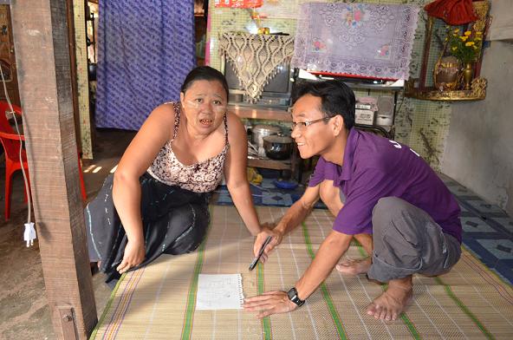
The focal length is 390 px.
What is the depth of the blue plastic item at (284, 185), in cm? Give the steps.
Edge pixels: (273, 183), (297, 185)
Actual size ≈ 23.9 cm
Apparent size = sqrt((297 - 273)^2 + (185 - 183)^2) = 24 px
Distance = focal length * actual size / apparent size = 390 * 23.9 / 24 = 388.4 cm
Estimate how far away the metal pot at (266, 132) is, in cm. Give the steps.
Edge pixels: (251, 130), (281, 130)
Actual size ≈ 31.3 cm
Apparent size = 281 - 251 = 30 px
Distance = focal length * actual size / apparent size = 390 * 31.3 / 30 = 406.9 cm
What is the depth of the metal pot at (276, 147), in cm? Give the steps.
Edge pixels: (263, 147), (292, 147)
Actual size ≈ 29.9 cm
Apparent size = 292 - 263 = 29 px
Distance = focal length * actual size / apparent size = 390 * 29.9 / 29 = 402.1 cm
